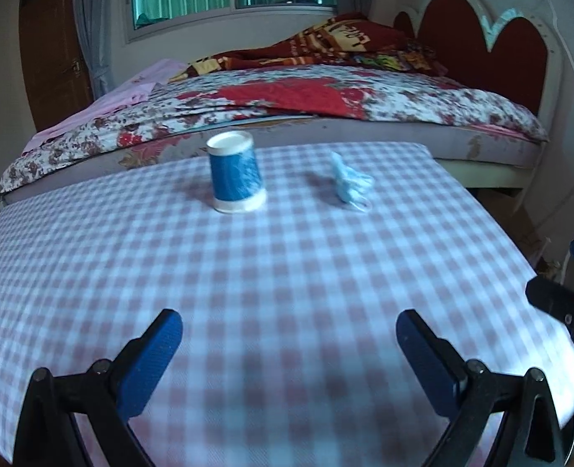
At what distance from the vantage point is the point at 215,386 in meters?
0.155

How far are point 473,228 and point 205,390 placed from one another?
32.9 cm

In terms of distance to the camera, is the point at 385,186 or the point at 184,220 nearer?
the point at 184,220

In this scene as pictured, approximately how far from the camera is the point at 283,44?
120.4cm

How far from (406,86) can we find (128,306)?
0.766m

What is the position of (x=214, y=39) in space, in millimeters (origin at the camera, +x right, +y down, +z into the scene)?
(-498, -1345, 1354)

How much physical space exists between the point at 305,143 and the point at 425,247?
34.2 centimetres

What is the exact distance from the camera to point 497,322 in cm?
16.3

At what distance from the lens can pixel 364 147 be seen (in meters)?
0.423

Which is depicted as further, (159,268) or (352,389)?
(159,268)

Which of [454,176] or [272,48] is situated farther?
[272,48]

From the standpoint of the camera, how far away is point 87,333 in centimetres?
17.8

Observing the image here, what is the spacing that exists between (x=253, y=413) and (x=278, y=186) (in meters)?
0.270

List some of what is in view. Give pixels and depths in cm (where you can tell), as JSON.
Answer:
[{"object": "bed", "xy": [294, 104], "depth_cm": 46.3}, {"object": "heart-shaped headboard", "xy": [482, 40]}, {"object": "crumpled light blue face mask", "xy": [348, 181], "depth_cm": 29.0}, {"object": "checked table", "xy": [252, 288], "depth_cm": 22.0}]

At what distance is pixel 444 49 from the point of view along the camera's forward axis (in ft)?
3.000

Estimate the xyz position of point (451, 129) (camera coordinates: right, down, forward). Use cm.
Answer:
(41.0, -26.0, 50.6)

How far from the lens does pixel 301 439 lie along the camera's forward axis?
12.5 centimetres

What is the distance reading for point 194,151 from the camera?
19.22 inches
